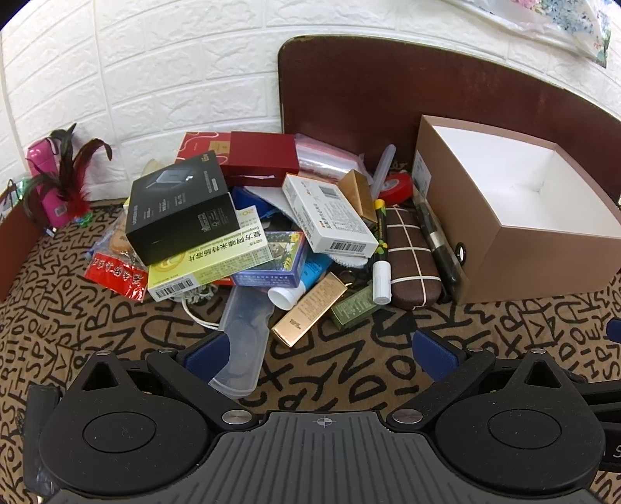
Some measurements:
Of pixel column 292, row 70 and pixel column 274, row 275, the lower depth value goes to pixel column 274, row 275.
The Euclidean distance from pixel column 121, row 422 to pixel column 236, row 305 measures 220 millimeters.
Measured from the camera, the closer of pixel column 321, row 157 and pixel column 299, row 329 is pixel column 299, row 329.
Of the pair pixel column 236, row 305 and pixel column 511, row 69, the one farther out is pixel column 511, row 69.
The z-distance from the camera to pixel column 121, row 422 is 49 millimeters.
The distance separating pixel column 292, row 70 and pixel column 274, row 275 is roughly 308 millimeters.
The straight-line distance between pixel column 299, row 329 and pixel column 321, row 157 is 240 millimeters.
